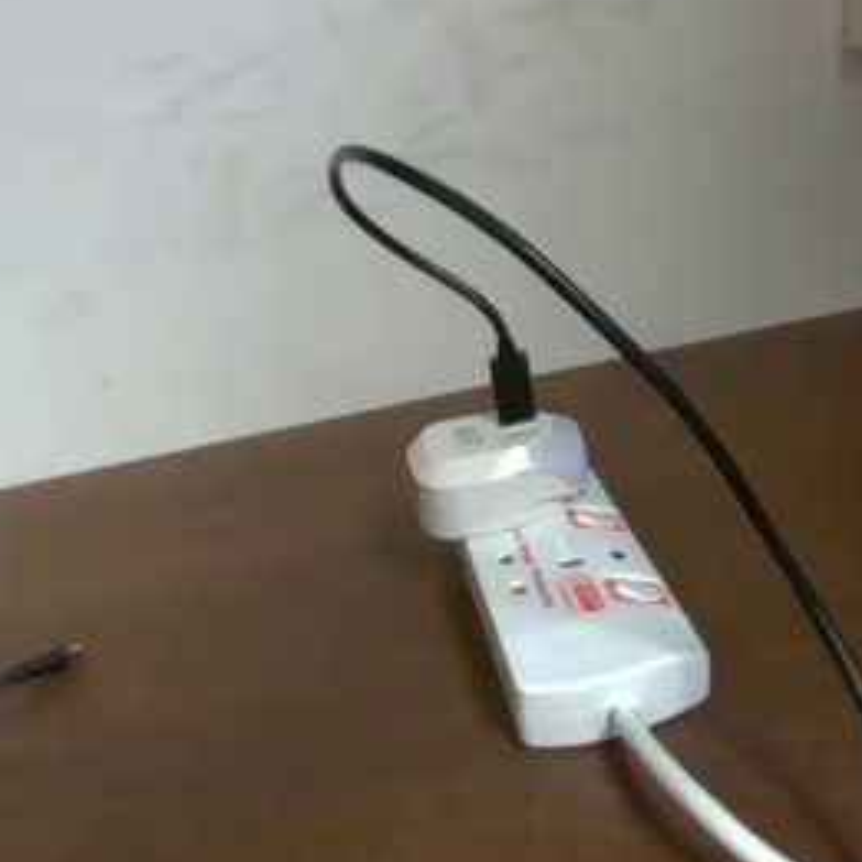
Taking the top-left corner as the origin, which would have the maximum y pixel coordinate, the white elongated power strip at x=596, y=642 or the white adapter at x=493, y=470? The white elongated power strip
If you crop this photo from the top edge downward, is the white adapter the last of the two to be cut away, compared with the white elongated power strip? No
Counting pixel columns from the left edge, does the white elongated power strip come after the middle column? Yes
